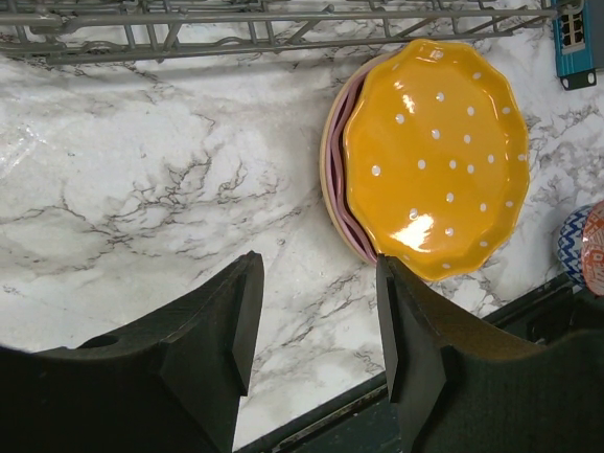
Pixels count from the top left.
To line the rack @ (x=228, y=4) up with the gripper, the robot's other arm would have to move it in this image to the right.
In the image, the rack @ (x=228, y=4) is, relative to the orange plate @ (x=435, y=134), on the left.
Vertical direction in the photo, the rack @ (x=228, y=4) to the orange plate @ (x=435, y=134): down.
